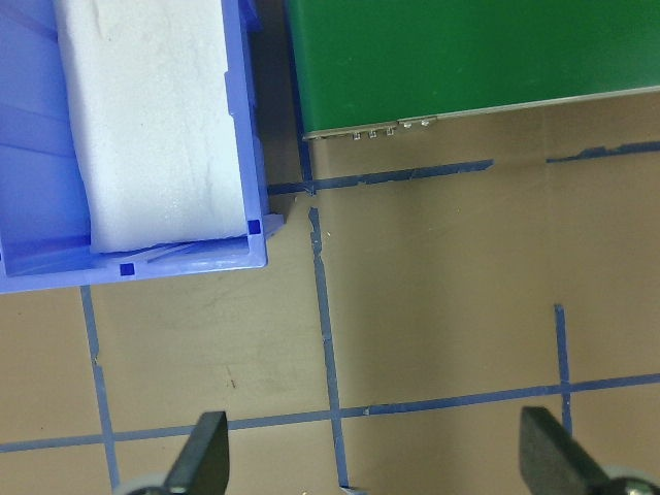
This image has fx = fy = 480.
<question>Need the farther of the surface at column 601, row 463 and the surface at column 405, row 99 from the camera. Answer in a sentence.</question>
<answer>Of the pair the surface at column 601, row 463 and the surface at column 405, row 99, the one farther out is the surface at column 601, row 463.</answer>
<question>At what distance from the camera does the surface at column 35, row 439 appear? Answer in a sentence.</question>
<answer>Relative to the camera, the surface at column 35, row 439 sits at a depth of 0.502 meters.</answer>
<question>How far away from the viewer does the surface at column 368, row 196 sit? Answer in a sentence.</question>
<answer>In this image, the depth of the surface at column 368, row 196 is roughly 0.478 meters.</answer>
